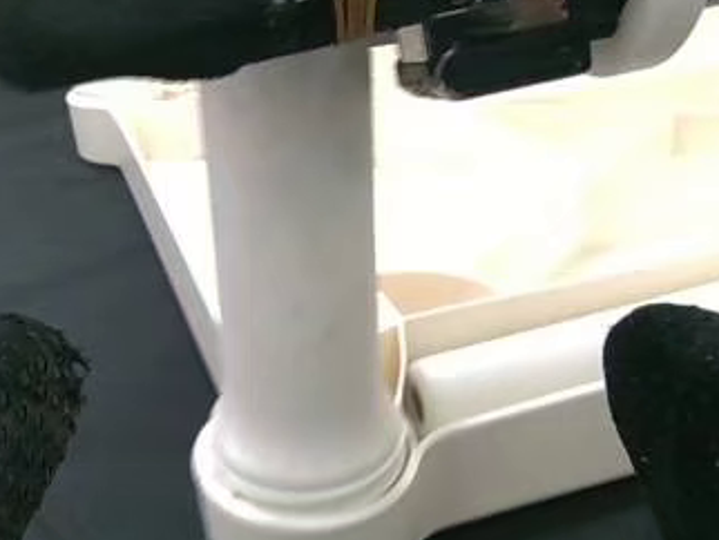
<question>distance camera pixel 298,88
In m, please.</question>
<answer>approx. 0.157 m</answer>
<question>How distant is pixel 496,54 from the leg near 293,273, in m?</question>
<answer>approx. 0.059 m</answer>
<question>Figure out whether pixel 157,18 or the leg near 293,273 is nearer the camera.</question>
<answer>pixel 157,18</answer>
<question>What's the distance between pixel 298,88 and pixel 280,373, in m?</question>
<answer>approx. 0.061 m</answer>
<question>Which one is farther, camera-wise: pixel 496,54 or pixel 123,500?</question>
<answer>pixel 123,500</answer>
